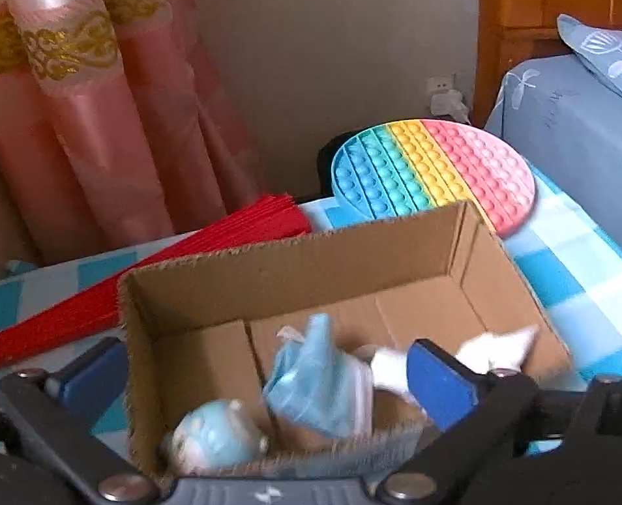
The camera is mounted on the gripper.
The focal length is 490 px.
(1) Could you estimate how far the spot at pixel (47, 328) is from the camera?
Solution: 33.0 cm.
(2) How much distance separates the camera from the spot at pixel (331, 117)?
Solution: It's about 115.2 cm away.
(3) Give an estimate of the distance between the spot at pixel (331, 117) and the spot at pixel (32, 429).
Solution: ~114.5 cm
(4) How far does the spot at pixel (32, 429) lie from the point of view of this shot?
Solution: Depth: 6.9 cm.
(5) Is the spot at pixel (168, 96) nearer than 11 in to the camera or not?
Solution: no
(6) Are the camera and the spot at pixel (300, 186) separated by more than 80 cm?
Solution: yes
